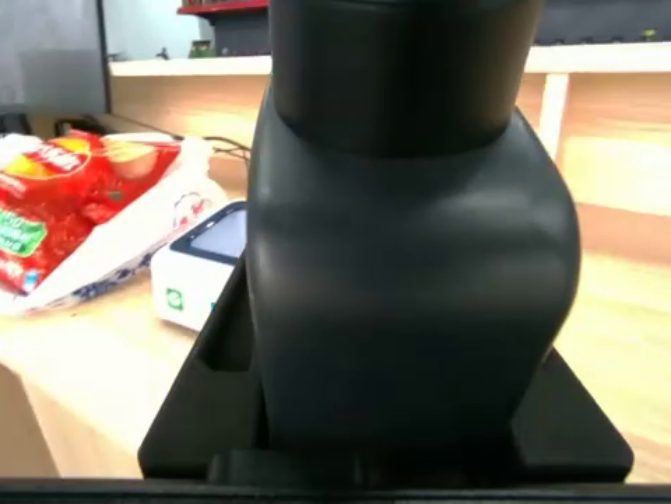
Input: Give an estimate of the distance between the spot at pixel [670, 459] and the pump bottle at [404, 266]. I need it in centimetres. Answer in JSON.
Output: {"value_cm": 24.8}
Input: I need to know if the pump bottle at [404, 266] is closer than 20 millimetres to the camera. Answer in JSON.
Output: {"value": false}
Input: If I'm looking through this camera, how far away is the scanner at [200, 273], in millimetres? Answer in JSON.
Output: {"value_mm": 306}
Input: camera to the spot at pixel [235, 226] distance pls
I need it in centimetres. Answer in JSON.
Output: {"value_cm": 36.0}
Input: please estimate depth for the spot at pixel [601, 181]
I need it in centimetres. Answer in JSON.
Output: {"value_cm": 48.5}
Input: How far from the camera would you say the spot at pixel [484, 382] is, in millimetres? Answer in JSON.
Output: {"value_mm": 59}
